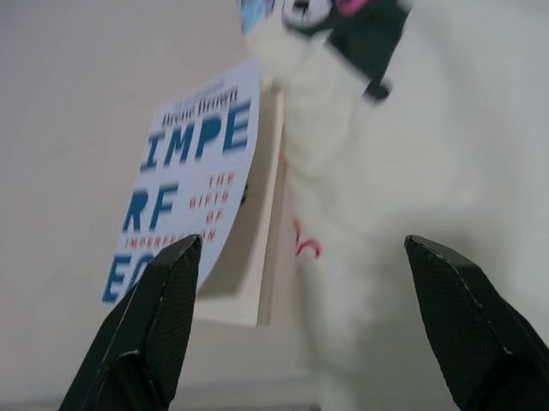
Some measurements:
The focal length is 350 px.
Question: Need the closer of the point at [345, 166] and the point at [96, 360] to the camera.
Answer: the point at [96, 360]

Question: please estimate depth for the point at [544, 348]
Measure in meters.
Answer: 0.065 m

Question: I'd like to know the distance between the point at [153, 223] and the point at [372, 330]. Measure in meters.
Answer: 0.172 m

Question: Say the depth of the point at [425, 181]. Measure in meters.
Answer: 0.195 m

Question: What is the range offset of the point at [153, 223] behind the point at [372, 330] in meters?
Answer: 0.081 m

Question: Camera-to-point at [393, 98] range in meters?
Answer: 0.227 m

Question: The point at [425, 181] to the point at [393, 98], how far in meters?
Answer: 0.066 m

